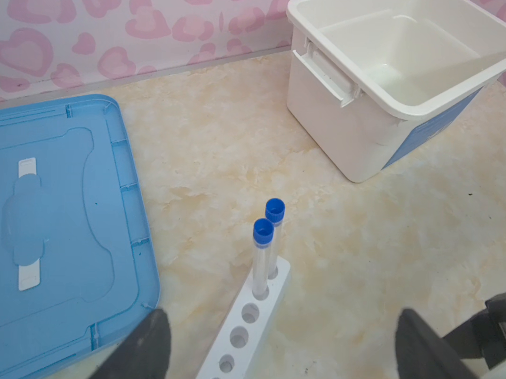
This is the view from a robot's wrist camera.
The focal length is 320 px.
Query: With col = int(2 * x / width), which index would the big white bin at x=332, y=60 get, column 0 or column 1?
Result: column 1
Query: If I push the big white bin at x=332, y=60 from its right side, will it move toward the centre or away from the centre of the photo?
Result: toward the centre
